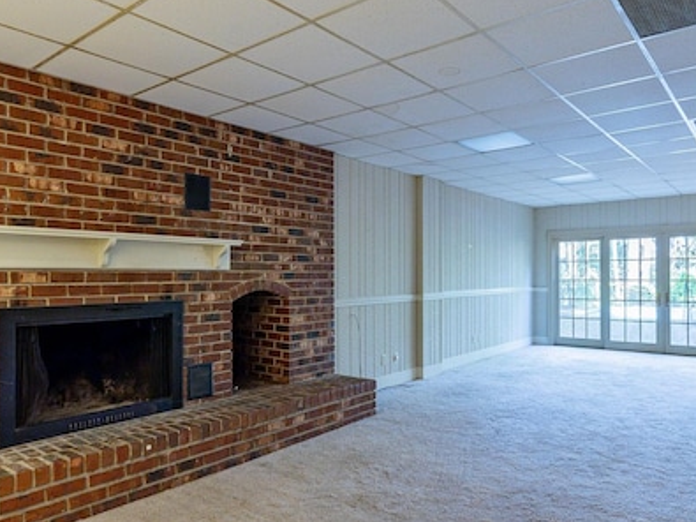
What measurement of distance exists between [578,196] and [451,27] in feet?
21.3

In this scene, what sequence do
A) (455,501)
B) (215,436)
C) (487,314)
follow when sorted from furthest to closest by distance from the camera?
(487,314), (215,436), (455,501)

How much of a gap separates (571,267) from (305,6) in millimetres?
8218

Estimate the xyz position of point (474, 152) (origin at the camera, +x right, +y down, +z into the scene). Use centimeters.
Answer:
(130, -110, 553)

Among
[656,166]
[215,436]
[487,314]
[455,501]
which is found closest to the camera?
[455,501]

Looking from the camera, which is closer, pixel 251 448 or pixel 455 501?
pixel 455 501

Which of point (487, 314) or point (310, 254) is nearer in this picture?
point (310, 254)

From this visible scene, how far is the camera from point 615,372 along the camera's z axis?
6.87 meters

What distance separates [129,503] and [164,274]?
158 cm

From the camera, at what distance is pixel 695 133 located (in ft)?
15.7

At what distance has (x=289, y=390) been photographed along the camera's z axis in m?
4.62

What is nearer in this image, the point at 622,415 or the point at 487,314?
the point at 622,415

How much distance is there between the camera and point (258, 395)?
444 cm

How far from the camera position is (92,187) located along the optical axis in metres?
3.71

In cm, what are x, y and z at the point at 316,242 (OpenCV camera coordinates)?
(-30, -18, 536)

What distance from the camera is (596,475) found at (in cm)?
339

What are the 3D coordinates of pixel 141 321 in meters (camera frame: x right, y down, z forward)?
(-1.50, 0.45, 4.05)

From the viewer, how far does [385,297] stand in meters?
6.26

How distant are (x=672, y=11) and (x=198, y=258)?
11.0 ft

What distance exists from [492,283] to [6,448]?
22.6 ft

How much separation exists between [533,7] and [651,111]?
7.00 ft

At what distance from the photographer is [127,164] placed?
389 centimetres

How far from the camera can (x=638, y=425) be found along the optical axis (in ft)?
14.7
